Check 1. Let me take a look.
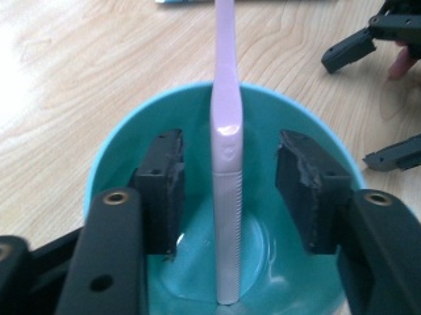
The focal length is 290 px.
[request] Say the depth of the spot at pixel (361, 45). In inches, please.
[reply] 9 inches
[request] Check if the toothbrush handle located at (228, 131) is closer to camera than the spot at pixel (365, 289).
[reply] nope
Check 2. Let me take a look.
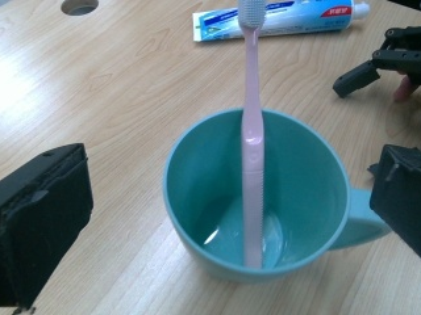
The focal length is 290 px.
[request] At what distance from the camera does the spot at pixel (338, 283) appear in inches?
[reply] 8 inches
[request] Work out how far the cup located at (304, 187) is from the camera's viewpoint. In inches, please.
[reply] 7 inches
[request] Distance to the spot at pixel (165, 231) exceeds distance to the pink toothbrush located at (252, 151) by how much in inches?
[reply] 3 inches
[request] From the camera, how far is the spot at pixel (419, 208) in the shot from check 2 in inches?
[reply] 3 inches
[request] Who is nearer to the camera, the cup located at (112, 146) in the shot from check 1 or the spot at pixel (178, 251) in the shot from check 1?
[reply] the cup located at (112, 146) in the shot from check 1
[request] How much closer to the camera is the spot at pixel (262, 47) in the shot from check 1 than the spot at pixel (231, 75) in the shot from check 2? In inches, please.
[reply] 2 inches
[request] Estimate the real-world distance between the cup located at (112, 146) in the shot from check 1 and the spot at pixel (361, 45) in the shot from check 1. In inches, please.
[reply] 9 inches
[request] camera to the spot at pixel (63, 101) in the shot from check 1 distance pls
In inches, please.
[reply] 9 inches
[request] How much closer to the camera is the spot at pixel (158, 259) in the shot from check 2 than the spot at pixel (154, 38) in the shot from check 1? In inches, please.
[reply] 2 inches
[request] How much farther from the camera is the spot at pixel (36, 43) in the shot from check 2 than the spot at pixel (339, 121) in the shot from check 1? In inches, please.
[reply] 4 inches
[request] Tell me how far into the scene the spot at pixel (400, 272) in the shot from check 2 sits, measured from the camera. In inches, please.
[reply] 8 inches
